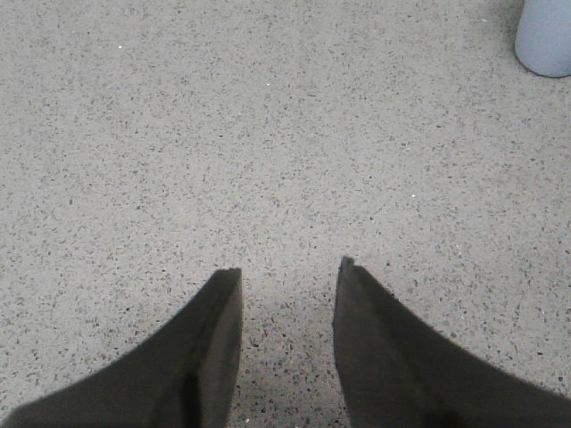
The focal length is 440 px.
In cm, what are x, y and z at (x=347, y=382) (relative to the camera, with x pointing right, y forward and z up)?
(1.4, 10.4, -4.5)

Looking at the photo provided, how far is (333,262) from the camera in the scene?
28.3 centimetres

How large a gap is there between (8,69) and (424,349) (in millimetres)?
412

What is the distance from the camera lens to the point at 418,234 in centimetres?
29.0

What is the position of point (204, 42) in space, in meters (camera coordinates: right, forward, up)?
(-0.070, 0.378, 0.130)

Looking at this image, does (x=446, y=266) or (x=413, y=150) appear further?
(x=413, y=150)

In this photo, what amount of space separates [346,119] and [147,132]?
15.2cm

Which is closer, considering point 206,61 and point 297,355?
point 297,355

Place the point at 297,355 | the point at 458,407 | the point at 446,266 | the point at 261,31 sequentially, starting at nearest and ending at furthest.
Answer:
the point at 458,407 → the point at 297,355 → the point at 446,266 → the point at 261,31

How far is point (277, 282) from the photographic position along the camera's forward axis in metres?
0.28

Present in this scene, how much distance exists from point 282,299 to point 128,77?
224mm

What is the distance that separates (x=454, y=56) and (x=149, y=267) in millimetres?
287

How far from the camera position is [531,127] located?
0.33 m

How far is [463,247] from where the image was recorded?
28.5 centimetres

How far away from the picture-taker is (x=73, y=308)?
275 millimetres

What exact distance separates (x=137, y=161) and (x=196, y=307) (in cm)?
25.0

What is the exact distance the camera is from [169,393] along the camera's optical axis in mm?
64

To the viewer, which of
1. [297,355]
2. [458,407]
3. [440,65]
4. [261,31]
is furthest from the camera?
[261,31]

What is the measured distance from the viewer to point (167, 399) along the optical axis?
63 mm

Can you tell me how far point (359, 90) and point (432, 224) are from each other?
122 mm

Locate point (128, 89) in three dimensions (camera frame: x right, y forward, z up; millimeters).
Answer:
(-127, 355, 85)

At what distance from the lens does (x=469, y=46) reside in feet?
1.20
